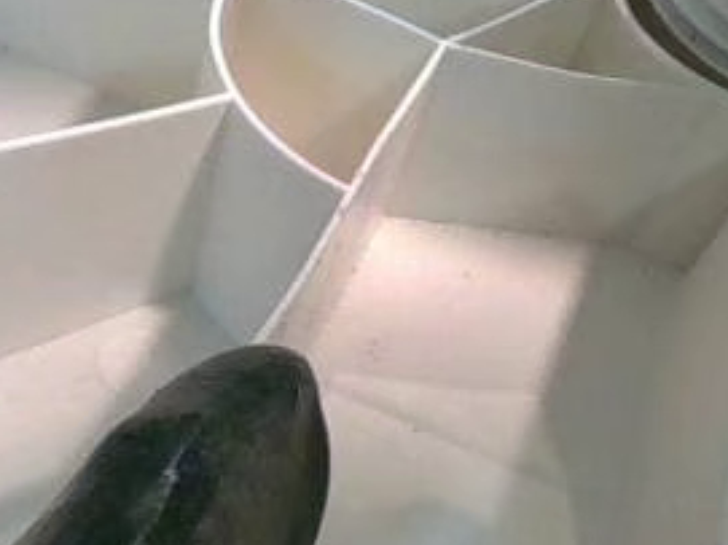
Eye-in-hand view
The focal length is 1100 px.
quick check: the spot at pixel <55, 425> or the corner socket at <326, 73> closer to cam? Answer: The spot at pixel <55, 425> is nearer the lens.
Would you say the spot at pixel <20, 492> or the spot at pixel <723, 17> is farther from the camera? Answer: The spot at pixel <723, 17>, by depth.
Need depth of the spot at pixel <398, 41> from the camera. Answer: About 16.2 cm from the camera.
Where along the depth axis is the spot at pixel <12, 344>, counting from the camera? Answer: The depth is 14.5 cm.
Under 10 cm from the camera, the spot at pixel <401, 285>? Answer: nope
